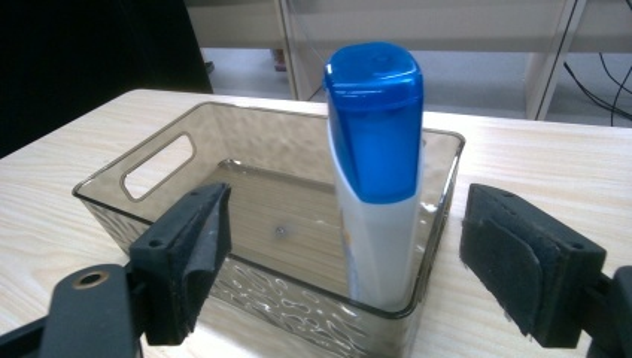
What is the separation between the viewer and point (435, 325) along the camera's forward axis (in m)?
0.21

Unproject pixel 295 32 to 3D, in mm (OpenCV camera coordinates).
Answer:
(-102, -763, 1682)

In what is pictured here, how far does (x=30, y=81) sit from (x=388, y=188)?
1179 mm

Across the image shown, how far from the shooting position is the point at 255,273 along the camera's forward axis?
0.568 ft

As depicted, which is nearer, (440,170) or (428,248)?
(428,248)

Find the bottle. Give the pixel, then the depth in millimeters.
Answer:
(377,149), 105 millimeters

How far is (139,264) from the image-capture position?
0.210 ft

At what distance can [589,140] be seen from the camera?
0.33 metres

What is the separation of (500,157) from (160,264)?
35.0 cm

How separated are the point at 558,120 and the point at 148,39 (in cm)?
182.9

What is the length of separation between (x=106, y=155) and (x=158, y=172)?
0.370 ft

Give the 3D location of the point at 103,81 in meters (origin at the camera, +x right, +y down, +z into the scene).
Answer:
(-0.739, -0.340, 1.121)

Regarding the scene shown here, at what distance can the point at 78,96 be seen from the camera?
1046mm

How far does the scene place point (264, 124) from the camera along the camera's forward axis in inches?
13.06

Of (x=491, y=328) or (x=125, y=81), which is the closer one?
(x=491, y=328)

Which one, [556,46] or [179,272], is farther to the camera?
[556,46]

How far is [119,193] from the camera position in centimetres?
28.3

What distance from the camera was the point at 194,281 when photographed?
0.07 m
